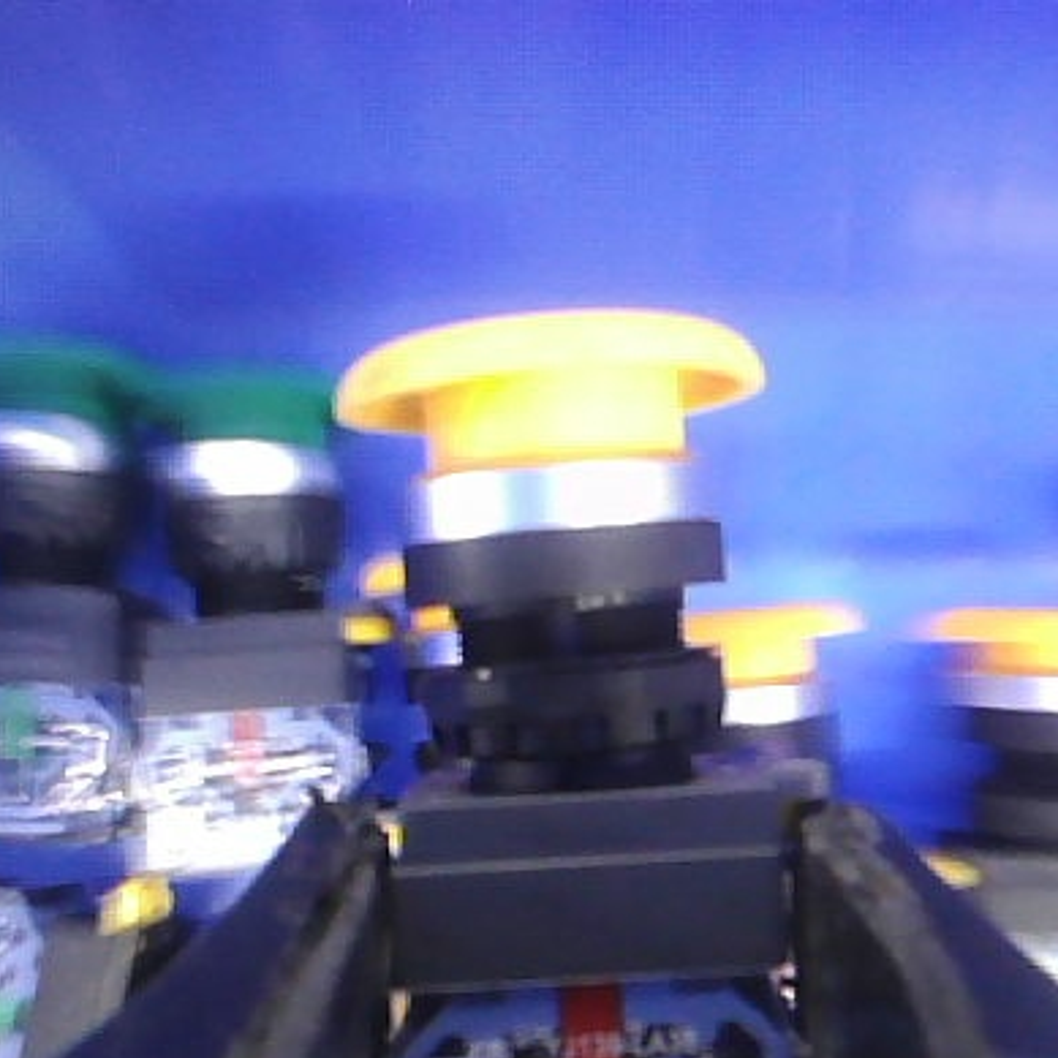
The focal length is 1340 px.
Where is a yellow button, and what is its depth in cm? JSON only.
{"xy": [586, 382], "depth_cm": 11.6}
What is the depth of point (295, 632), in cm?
21.1
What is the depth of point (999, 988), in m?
0.082
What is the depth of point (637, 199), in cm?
19.4
